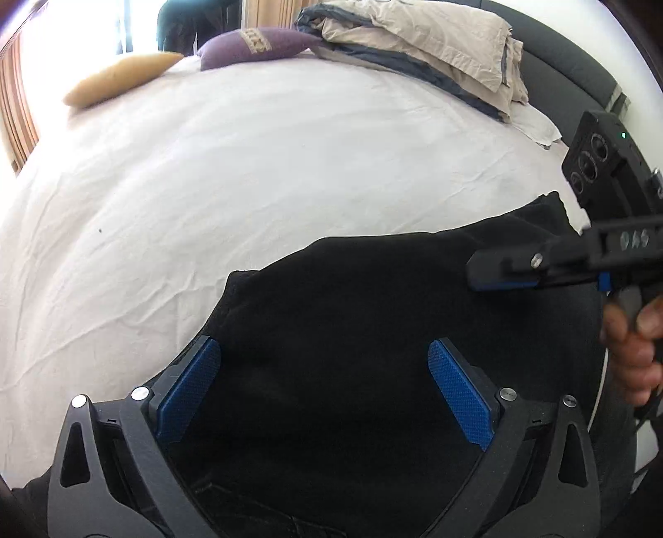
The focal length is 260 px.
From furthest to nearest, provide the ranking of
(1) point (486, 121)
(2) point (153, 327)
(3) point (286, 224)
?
(1) point (486, 121) → (3) point (286, 224) → (2) point (153, 327)

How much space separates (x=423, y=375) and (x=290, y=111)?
400 mm

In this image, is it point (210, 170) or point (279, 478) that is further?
point (210, 170)

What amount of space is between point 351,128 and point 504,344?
0.339m

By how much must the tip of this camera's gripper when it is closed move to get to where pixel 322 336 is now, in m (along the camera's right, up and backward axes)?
(-0.001, 0.000, 0.000)

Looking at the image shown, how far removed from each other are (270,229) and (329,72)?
657 mm

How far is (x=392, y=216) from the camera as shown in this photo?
232mm

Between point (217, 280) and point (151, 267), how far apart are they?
0.199ft

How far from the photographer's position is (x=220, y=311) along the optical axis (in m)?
0.130

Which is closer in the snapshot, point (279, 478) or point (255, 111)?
point (279, 478)

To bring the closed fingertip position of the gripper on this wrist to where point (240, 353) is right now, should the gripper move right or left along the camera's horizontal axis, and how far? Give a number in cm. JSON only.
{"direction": "left", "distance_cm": 4.3}

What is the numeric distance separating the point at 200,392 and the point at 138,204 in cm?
21.3

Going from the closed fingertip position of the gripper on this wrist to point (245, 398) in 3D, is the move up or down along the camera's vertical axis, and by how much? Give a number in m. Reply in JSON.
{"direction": "down", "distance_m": 0.029}

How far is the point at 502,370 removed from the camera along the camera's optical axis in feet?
0.414

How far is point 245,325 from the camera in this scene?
0.418ft

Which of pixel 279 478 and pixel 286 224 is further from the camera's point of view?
pixel 286 224

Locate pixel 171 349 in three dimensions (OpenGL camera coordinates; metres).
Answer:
(-0.097, -0.050, -0.136)

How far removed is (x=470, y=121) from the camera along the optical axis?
52.2 cm

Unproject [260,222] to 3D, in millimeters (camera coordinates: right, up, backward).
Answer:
(-54, 39, -208)

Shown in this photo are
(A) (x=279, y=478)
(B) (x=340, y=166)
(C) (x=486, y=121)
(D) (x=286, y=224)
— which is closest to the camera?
(A) (x=279, y=478)

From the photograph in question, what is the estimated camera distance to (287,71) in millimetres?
553

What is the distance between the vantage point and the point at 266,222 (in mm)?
208

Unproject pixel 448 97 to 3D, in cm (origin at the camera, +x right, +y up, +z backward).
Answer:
(42.2, 58.7, -66.5)

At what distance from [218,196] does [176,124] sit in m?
0.230

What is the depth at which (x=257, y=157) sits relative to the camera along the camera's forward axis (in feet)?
0.866

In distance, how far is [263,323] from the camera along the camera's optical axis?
130 mm

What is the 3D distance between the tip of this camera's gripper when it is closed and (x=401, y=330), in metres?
0.042
